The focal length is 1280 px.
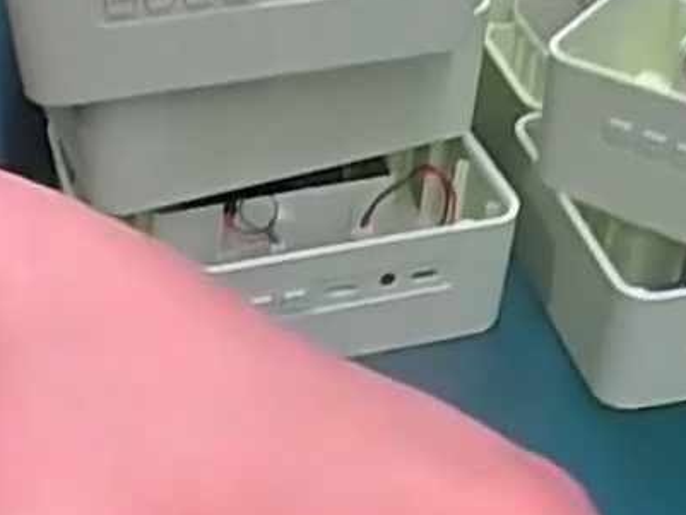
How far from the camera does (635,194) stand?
1.319 feet

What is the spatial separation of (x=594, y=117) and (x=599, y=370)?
0.079m

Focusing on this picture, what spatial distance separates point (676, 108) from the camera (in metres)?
0.375

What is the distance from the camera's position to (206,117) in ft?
1.283

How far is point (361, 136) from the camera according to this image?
16.49 inches

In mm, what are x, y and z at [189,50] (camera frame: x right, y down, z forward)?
(-44, -59, 366)

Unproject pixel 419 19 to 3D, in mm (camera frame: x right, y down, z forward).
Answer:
(22, -70, 382)

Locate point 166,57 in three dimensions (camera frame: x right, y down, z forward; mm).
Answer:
(-50, -57, 364)

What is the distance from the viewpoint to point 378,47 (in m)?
0.383

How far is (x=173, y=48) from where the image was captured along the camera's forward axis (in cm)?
36.5

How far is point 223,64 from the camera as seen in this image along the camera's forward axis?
371 millimetres

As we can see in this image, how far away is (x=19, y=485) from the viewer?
0.127 metres

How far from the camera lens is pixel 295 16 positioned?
370mm
